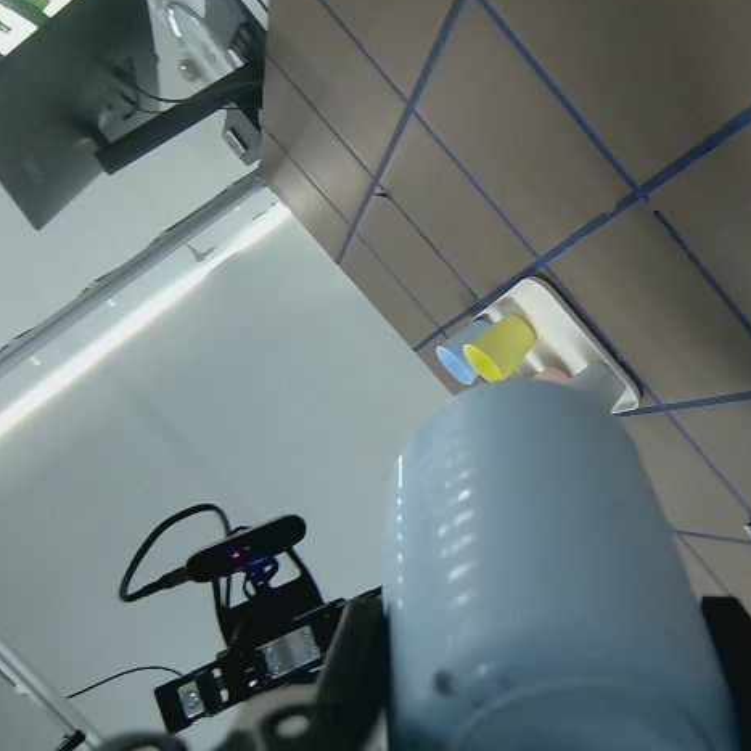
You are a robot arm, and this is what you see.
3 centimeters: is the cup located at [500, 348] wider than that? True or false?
true
